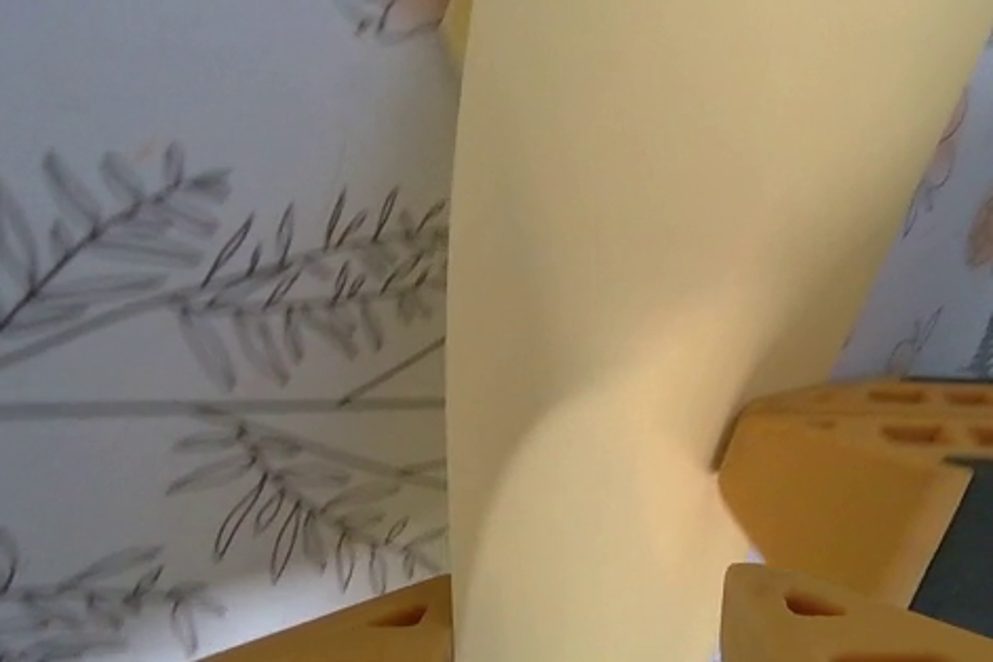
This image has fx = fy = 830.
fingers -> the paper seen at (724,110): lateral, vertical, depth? Right by 1.6cm, up by 4.6cm, forward by 4.5cm.
